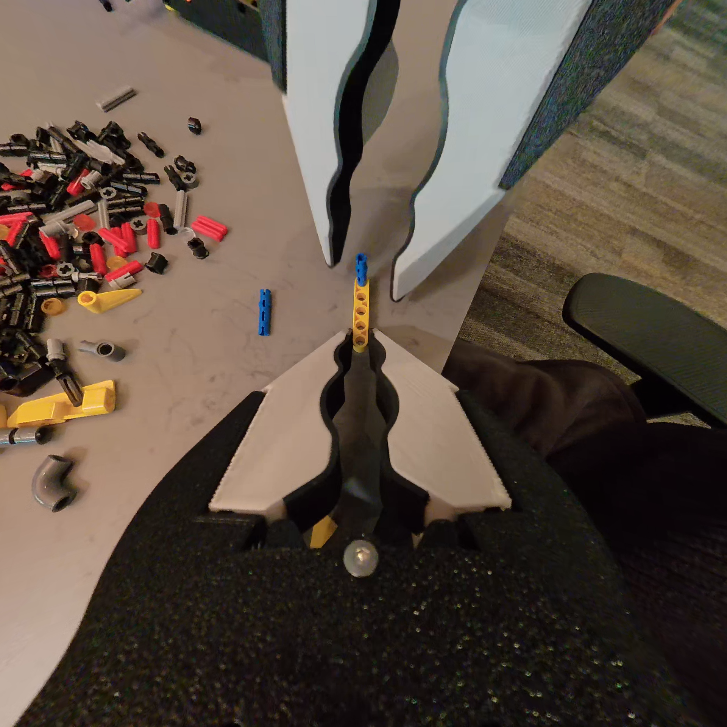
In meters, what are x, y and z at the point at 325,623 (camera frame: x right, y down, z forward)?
(-0.005, 0.038, 0.044)

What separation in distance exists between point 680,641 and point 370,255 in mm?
222

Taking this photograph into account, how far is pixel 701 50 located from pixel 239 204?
3.034 metres

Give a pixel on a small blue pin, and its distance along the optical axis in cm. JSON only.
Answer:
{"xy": [361, 264], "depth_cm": 15.5}

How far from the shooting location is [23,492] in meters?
0.119

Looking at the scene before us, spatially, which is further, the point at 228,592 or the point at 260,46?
the point at 260,46

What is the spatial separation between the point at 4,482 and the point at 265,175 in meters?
0.188

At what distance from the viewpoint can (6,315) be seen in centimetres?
13.4

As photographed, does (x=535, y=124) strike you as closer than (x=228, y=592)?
No

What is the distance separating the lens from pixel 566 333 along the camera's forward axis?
3.448ft

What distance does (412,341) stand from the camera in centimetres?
16.1

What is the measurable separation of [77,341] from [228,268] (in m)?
0.074

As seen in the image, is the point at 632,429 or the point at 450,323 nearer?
the point at 450,323

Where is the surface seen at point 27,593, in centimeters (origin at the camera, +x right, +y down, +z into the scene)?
(-12.2, 8.3, 11.0)

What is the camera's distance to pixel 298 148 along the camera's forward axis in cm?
10.7

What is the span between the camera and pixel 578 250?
3.827 feet

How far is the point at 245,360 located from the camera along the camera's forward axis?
0.146 m

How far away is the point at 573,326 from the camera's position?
0.299 m
